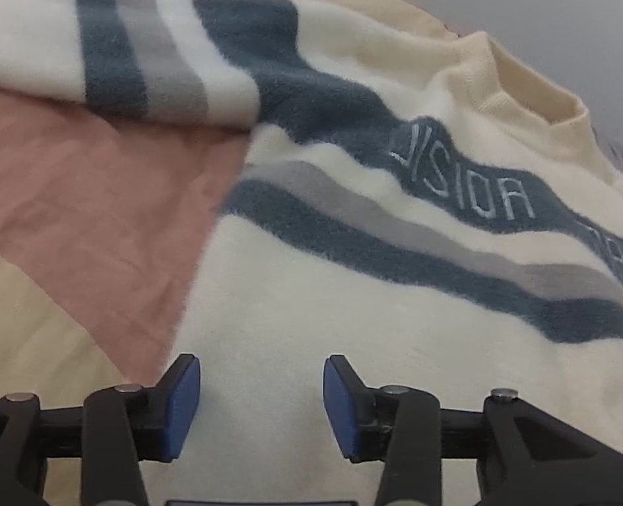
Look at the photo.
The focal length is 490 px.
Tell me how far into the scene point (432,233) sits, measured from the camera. 27.9 cm
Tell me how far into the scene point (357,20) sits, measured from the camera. 43.2 cm
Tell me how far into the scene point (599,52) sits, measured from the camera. 135.5 cm
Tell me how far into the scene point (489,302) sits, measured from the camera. 24.1 cm
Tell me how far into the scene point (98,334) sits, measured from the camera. 17.3 cm
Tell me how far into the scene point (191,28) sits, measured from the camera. 33.2 cm
